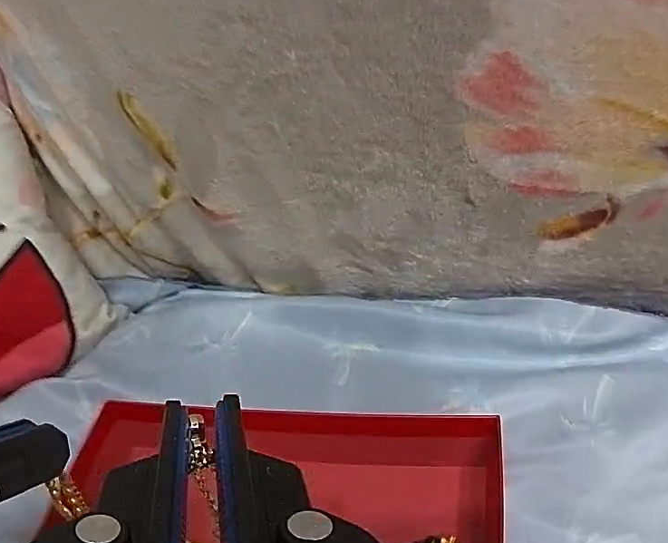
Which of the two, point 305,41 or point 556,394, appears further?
point 556,394

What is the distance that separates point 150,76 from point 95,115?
76 millimetres

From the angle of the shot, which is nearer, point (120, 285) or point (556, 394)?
point (556, 394)

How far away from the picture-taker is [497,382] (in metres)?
0.343

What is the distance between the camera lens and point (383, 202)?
36.4 cm

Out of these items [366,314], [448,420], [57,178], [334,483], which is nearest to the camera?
[448,420]

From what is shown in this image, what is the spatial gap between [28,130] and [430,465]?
0.448m

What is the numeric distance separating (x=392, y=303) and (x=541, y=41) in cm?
21.1

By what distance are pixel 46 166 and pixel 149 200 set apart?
0.135 metres

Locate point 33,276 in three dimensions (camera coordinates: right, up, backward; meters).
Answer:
(-0.236, -0.004, -0.398)

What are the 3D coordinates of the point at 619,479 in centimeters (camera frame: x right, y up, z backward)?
(17.0, -11.3, -27.7)

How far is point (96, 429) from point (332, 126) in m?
0.236

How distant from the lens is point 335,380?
376mm

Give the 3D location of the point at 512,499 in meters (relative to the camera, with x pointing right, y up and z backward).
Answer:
(0.108, -0.127, -0.294)

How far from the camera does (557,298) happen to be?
36.8 cm

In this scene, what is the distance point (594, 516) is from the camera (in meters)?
0.271

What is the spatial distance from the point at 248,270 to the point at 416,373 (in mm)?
166

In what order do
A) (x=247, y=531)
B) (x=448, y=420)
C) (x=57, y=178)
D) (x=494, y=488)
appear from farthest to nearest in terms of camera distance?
(x=57, y=178) > (x=448, y=420) > (x=494, y=488) > (x=247, y=531)

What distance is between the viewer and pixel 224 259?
0.454 m

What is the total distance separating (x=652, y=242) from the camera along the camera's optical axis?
0.311 metres

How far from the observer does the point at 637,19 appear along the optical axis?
21.7cm

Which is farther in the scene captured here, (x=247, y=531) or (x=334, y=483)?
(x=334, y=483)

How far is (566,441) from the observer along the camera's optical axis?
300 millimetres
